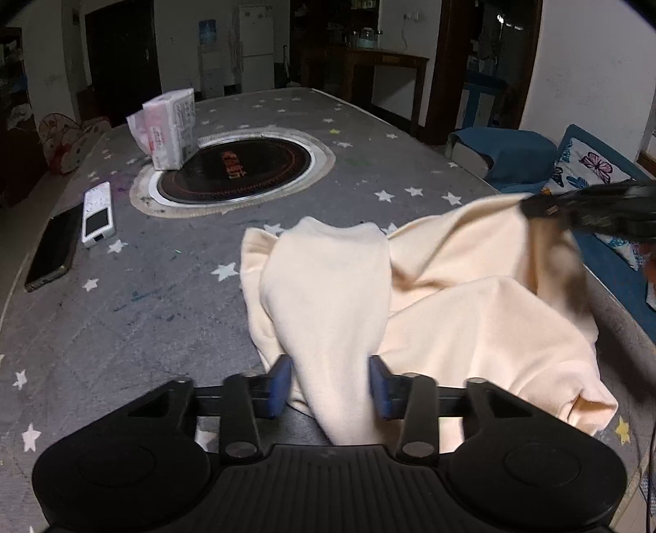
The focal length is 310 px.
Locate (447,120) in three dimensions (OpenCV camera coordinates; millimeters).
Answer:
(1001, -1435, 2183)

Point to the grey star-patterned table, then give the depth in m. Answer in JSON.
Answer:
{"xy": [163, 307], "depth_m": 0.224}

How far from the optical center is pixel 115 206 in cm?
33.9

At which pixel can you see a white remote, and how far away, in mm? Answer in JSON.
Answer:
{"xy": [97, 215], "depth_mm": 302}

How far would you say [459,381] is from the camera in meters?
0.167

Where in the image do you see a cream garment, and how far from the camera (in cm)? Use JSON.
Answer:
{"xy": [451, 287], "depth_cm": 21.0}

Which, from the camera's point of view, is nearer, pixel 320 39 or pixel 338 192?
pixel 338 192

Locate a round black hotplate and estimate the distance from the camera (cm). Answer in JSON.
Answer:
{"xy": [235, 172], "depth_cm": 40.1}

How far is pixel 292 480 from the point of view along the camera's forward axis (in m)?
0.051

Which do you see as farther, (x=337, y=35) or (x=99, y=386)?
(x=337, y=35)

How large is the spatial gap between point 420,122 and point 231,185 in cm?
244.8

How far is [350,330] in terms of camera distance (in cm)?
18.0

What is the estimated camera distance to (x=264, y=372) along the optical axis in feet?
0.623

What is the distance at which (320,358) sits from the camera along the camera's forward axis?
168mm

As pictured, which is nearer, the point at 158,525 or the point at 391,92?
the point at 158,525

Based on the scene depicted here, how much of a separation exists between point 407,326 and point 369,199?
7.87 inches

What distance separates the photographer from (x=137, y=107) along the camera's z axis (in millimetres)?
3062

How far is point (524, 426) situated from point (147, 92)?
15.931 ft

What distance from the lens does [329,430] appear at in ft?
0.485

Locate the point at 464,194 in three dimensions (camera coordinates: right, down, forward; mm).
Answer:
(182, -128, 374)

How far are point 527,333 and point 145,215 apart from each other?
1.348 feet
